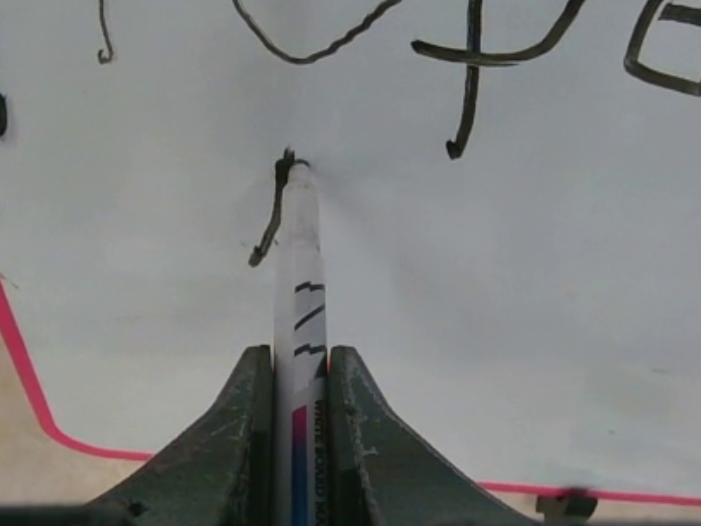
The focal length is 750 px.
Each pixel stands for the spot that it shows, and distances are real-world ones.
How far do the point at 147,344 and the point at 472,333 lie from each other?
0.103m

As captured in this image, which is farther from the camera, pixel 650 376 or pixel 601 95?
pixel 650 376

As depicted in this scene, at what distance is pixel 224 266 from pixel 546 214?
0.286 ft

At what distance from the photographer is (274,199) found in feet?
0.609

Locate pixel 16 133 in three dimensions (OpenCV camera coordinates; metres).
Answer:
(-0.077, -0.030, 0.169)

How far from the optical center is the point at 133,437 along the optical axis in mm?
292

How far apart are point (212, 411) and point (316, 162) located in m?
0.086

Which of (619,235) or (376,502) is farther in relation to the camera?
(619,235)

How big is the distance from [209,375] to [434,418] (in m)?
0.084

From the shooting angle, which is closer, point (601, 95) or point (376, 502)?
point (376, 502)

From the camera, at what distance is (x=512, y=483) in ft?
1.041

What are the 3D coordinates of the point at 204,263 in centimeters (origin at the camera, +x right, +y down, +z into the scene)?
(-4.1, 0.0, 20.6)

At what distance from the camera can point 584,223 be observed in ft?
0.624

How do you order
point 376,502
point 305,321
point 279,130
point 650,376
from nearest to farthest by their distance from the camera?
point 376,502
point 305,321
point 279,130
point 650,376

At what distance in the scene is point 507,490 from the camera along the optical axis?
0.324 meters

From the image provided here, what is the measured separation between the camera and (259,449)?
0.092 m

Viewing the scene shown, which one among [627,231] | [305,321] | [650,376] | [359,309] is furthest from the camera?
[650,376]

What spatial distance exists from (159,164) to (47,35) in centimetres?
4.0

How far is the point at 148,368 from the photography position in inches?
9.83

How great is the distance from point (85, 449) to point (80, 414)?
0.030 meters

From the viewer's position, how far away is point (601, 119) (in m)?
0.164

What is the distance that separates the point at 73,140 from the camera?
170mm

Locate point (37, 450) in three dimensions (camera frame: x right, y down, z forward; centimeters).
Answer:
(-13.8, 8.3, 32.3)
